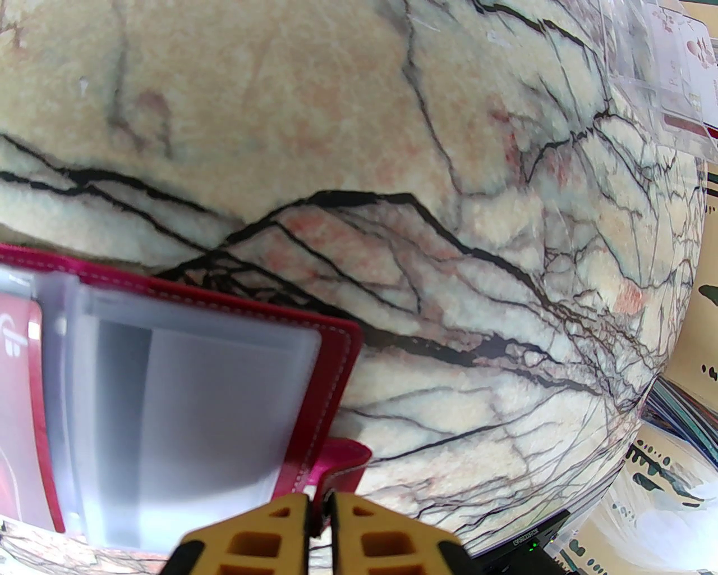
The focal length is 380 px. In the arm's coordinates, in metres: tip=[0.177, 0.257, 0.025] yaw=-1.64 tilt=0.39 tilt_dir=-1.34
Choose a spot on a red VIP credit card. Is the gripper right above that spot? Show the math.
Red VIP credit card: at (23, 344)
Spot straight below the gripper: (311, 440)
Gap right in the image ≈ -0.071 m
Gap up in the image ≈ 0.043 m
Image right, in the arm's axes = (cos(yaw), sin(yaw)) = (cos(-1.64), sin(-1.64)) = (-0.069, -0.998)
Image up, in the arm's axes = (-sin(yaw), cos(yaw)) = (0.998, -0.069)
Move = gap right · image right + gap up · image up = -0.071 · (-0.069, -0.998) + 0.043 · (0.998, -0.069) = (0.048, 0.068) m
Goal = tip + move = (0.177, 0.257) + (0.048, 0.068) = (0.225, 0.325) m
Length of the move = √(0.048² + 0.068²) = 0.083 m
Lined up (within 0.02 m)? 0.083 ≥ 0.02, so no
